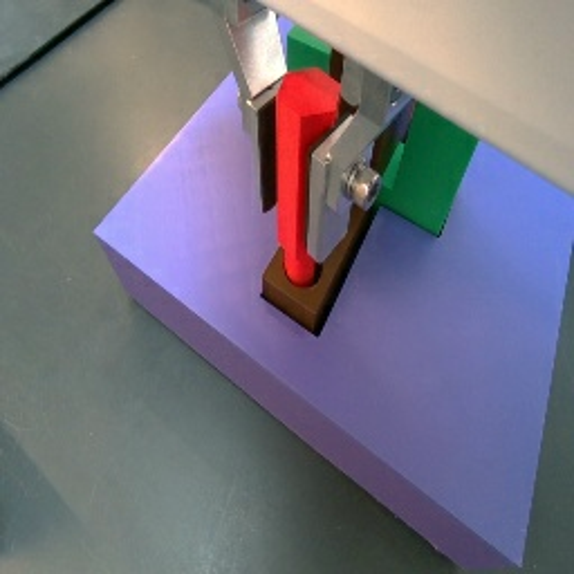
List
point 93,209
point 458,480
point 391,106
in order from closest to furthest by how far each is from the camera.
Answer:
point 391,106, point 458,480, point 93,209

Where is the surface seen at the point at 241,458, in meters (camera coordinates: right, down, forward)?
(-0.022, 0.073, 0.198)

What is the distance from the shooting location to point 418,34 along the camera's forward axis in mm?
66

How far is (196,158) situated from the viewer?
21.9 centimetres

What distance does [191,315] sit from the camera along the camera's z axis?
7.08 inches

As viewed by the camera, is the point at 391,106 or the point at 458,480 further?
the point at 458,480

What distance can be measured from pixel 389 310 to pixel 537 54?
0.12 meters

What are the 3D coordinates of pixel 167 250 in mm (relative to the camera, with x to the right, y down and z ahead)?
(-62, -15, 190)

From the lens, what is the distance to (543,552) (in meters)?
0.18

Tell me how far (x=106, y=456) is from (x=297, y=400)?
11.8cm

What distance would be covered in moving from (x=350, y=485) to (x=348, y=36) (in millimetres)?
170

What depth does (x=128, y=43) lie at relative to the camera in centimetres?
36.5

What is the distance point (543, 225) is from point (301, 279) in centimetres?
14.3

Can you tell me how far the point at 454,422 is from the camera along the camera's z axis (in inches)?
5.92

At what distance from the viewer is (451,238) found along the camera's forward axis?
0.19m

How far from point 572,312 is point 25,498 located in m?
0.35

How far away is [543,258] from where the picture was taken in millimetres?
185

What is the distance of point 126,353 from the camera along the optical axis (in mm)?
224

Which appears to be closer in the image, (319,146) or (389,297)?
(319,146)

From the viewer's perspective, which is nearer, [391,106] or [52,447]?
[391,106]

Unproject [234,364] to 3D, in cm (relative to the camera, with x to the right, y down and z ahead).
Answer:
(-2.5, 3.1, 18.7)

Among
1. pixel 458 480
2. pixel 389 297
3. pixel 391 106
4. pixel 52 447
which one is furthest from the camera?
pixel 52 447

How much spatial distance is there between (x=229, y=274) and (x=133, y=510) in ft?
0.36
